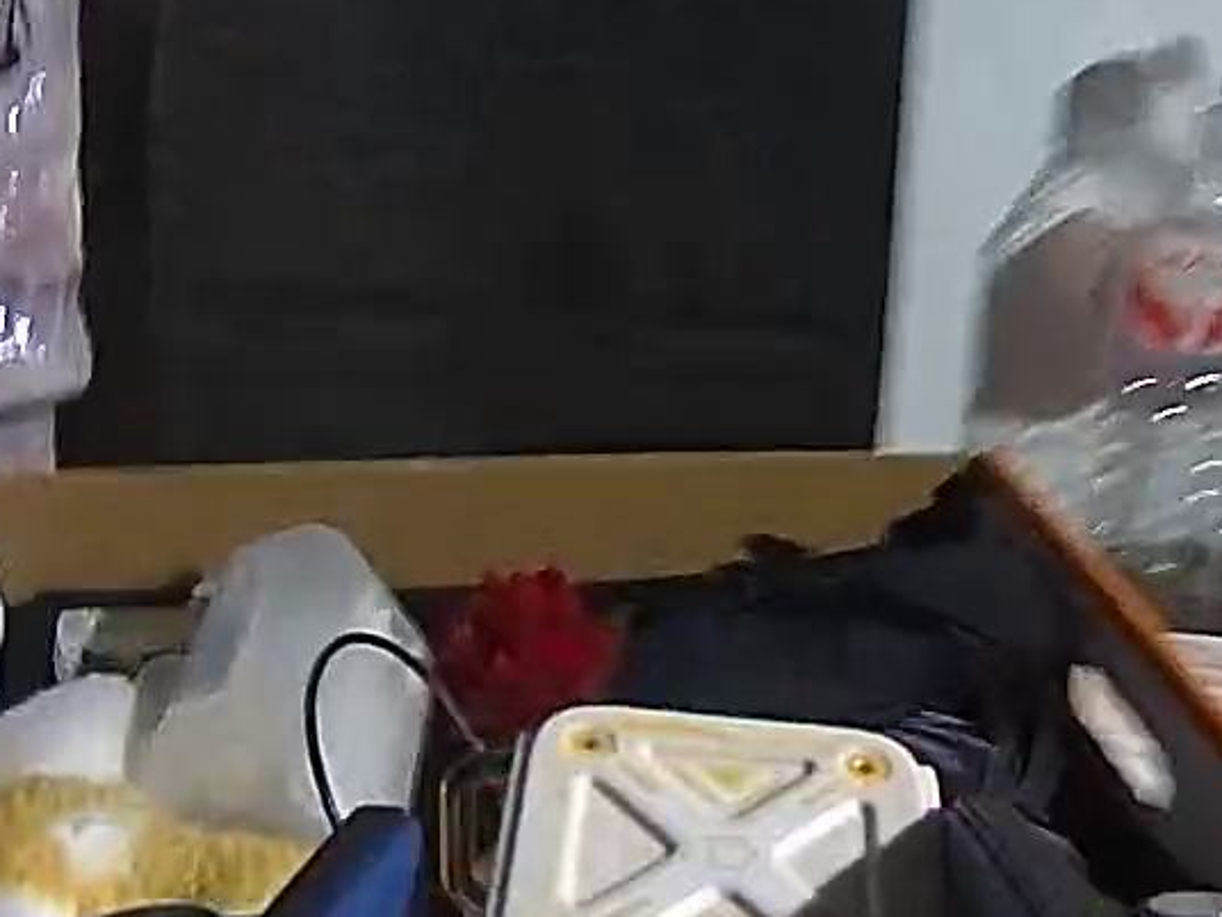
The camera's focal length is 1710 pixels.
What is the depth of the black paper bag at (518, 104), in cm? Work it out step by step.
Real span ~ 25.4 cm
Edge pixels: (132, 83), (904, 126)
Span in the image = sqrt((904 - 132)**2 + (126 - 83)**2) = 773 px
Distance = focal length * real span / span in the image = 1710 * 25.4 / 773 = 56.2 cm
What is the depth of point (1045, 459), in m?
0.738
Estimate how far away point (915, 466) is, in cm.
54.0
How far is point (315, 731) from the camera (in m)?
0.381
